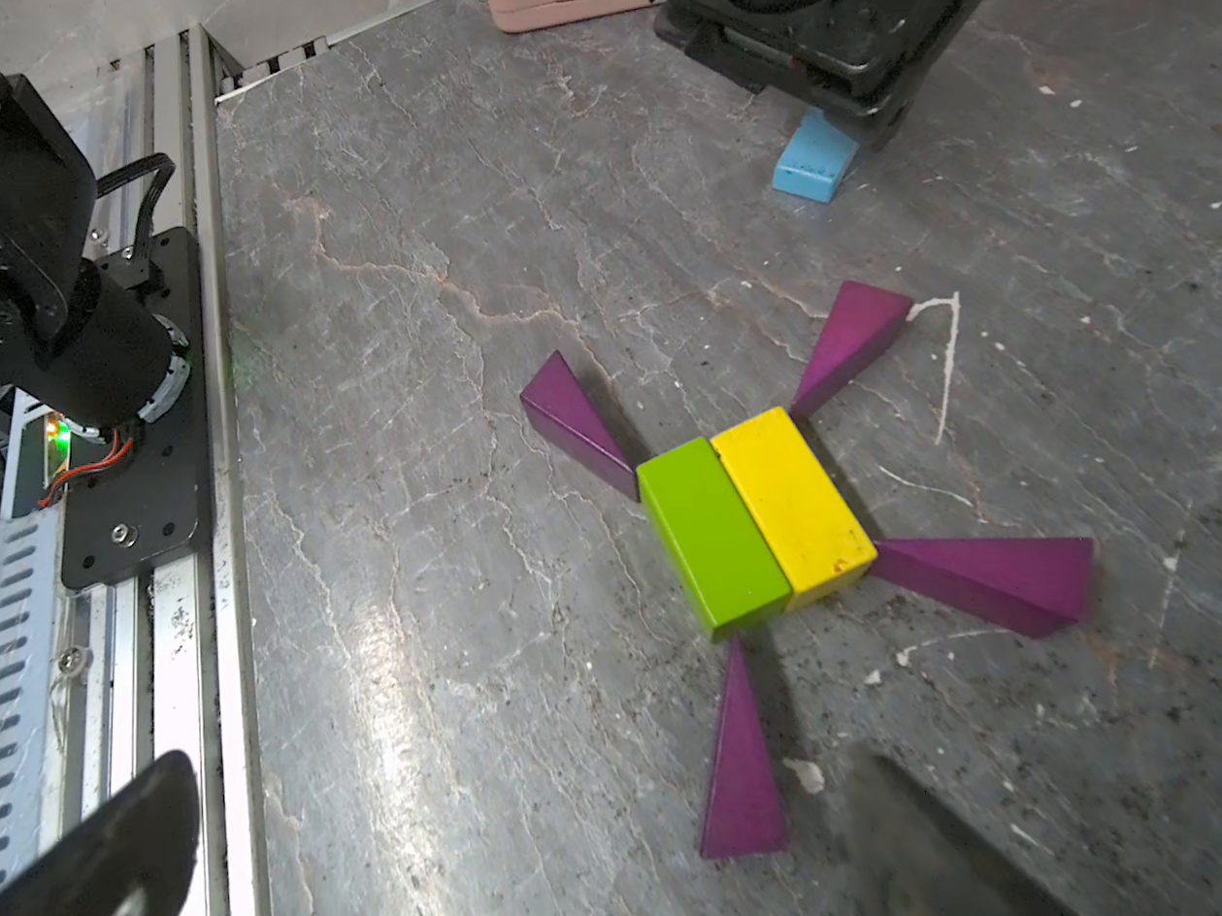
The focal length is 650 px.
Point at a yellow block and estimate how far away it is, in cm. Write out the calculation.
Location: (822, 547)
Edge pixels: (755, 522), (834, 486)
Span in the image = sqrt((834 - 755)^2 + (522 - 486)^2) = 87 px
True span: about 3.0 cm
Distance from the camera = focal length * true span / span in the image = 650 * 3.0 / 87 = 22.4 cm
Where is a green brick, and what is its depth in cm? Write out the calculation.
Location: (738, 588)
Edge pixels: (672, 557), (751, 519)
Span in the image = sqrt((751 - 672)^2 + (557 - 519)^2) = 88 px
True span: about 3.1 cm
Distance from the camera = focal length * true span / span in the image = 650 * 3.1 / 88 = 22.9 cm
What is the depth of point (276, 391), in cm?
33.4
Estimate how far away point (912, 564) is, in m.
0.218
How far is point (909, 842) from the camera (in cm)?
7.9
